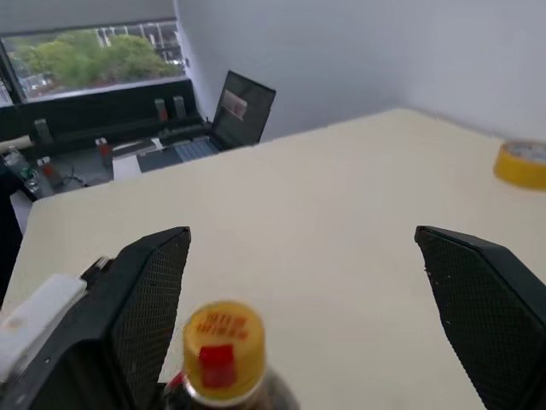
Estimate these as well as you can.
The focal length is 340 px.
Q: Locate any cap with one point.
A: (223, 334)
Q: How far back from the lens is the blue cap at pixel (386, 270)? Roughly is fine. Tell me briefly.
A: I can't tell, because I don't see any blue cap.
